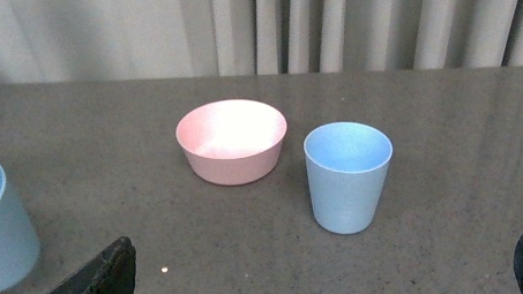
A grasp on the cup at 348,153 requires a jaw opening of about 6.6 cm.
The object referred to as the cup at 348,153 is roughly 10.4 cm long.
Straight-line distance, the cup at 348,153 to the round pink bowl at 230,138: 17.1 cm.
